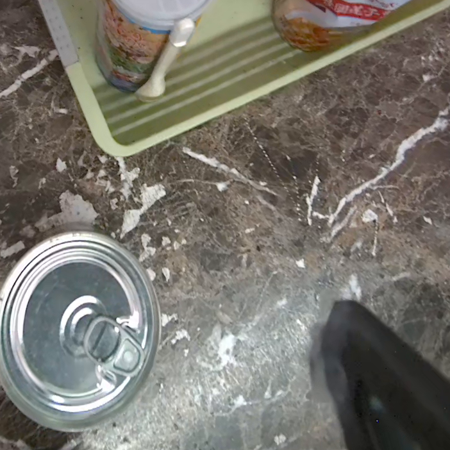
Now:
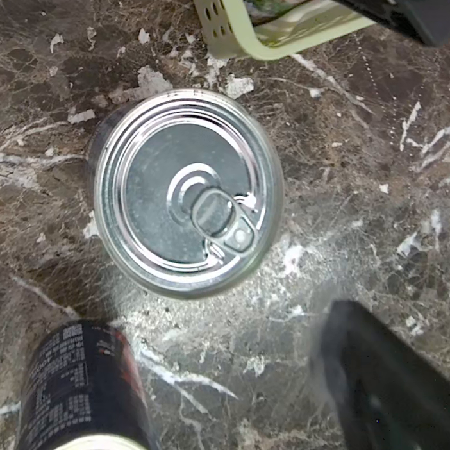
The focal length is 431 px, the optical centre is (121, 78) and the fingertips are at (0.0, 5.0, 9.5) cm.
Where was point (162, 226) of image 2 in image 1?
[59, 360]
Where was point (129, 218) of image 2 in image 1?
[27, 359]
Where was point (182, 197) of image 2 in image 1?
[73, 330]
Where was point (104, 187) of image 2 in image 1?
[2, 335]
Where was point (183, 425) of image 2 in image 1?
out of view
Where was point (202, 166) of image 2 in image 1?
[88, 298]
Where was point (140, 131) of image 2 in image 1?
[30, 277]
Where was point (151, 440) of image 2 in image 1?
out of view
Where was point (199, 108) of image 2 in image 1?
[79, 247]
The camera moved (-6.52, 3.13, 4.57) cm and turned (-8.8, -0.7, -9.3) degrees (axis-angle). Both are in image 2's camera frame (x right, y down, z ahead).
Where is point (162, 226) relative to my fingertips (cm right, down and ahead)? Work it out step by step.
Same point in image 1: (59, 360)
Lens distortion: small
Corrected for the turn = (59, 360) rotated by (8.8, 0.7, 9.3) degrees = (33, 262)
Shift in x = 33 - 162 = -129 px
Pixels from centre = 33 - 121 = -88 px
Depth = (focal length * move right - pixels from centre * move ahead) / shift = (431 * (-6.52) - (-88) * 4.57) / (-129) = (-2810.12 - (-402.16)) / (-129) = -2407.96 / (-129) = 18.7 cm
Right of the camera: about 1.8 cm
Down from the camera: about 6.0 cm
From the fingertips = (right, down, depth) - fingertips = (1.8, 6.0, 18.7) - (0.0, 5.0, 9.5) = (1.8, 1.0, 9.2) cm
Would closing now pinch that exact spot? no
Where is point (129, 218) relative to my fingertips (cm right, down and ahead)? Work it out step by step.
Same point in image 1: (27, 359)
Lens distortion: small
Corrected for the turn = (27, 359) rotated by (8.8, 0.7, 9.3) degrees = (4, 256)
Shift in x = 4 - 129 = -125 px
Pixels from centre = 4 - 121 = -117 px
Depth = (focal length * move right - pixels from centre * move ahead) / shift = (431 * (-6.52) - (-117) * 4.57) / (-125) = (-2810.12 - (-534.69)) / (-125) = -2275.43 / (-125) = 18.2 cm
Right of the camera: about 0.3 cm
Down from the camera: about 5.5 cm
From the fingertips = (right, down, depth) - fingertips = (0.3, 5.5, 18.2) - (0.0, 5.0, 9.5) = (0.3, 0.5, 8.7) cm
Would closing now pinch that exact spot? no
